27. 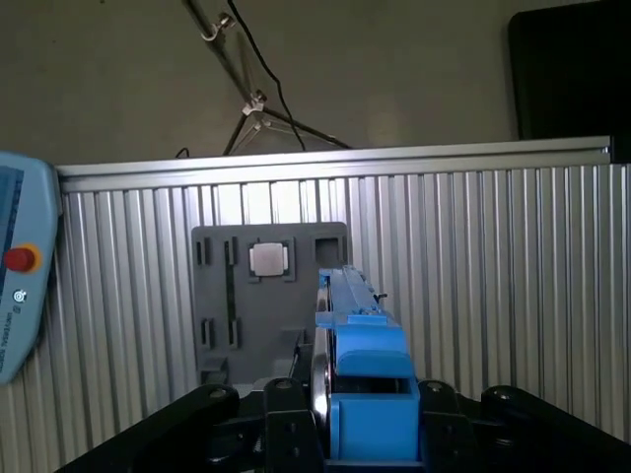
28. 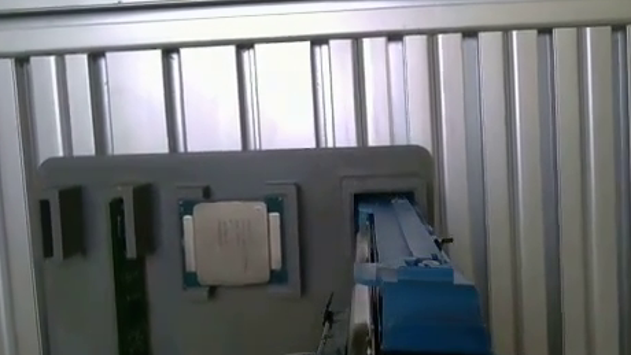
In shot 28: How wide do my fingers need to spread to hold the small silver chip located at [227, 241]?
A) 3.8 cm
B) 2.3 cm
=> A)
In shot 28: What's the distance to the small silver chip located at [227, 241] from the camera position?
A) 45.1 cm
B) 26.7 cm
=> B)
